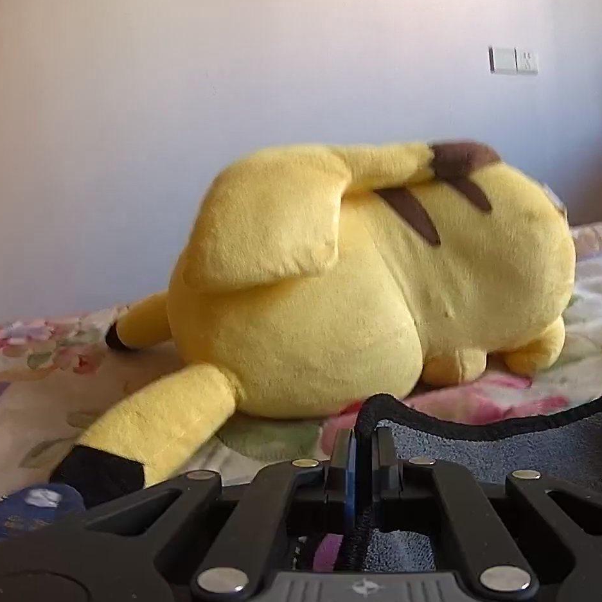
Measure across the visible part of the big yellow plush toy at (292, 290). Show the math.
Actual size ≈ 22.1 cm
Opposite edges: (253, 154), (329, 414)
Size in pixels = √((329 − 253)² + (414 − 154)²) = 271 px
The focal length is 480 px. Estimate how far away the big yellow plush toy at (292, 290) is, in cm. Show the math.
Depth = focal length × actual size ÷ size in pixels = 480 × 22.1 ÷ 271 = 39.1 cm
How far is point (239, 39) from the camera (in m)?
1.14
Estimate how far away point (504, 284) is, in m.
0.41
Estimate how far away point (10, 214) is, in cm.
115.7
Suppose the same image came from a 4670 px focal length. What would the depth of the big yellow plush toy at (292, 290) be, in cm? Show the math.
Depth = focal length × actual size ÷ size in pixels = 4670 × 22.1 ÷ 271 = 380.8 cm
